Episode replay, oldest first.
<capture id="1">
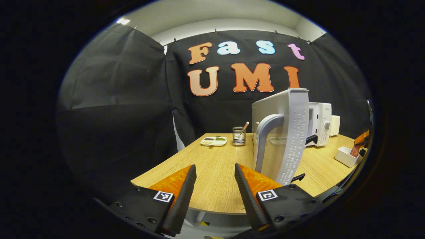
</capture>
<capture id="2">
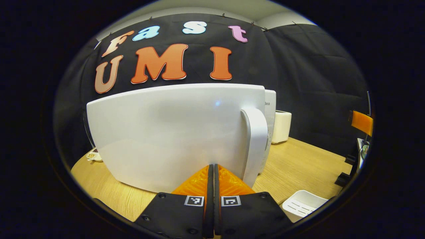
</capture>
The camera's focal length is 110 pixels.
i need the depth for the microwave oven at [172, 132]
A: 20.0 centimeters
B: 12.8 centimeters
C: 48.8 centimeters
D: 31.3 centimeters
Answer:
B
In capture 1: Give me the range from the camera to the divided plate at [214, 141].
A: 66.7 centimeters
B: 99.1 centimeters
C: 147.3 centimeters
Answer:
A
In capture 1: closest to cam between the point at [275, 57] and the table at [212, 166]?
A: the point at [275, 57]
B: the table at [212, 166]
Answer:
B
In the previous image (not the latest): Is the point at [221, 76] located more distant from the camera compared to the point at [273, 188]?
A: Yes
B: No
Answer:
A
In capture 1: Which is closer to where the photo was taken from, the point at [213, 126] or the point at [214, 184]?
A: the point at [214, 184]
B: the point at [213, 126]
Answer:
A
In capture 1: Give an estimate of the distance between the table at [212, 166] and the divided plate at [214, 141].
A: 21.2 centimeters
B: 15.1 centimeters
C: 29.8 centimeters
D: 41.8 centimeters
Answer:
C
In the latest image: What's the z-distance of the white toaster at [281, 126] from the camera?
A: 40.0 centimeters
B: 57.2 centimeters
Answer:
A
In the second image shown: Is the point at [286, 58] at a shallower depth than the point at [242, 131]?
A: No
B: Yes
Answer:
A
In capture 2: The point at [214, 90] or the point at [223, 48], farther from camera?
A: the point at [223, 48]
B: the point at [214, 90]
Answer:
A
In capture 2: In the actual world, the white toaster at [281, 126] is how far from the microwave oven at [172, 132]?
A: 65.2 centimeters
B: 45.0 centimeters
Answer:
B
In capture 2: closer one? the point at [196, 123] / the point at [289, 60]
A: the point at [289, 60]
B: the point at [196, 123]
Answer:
B
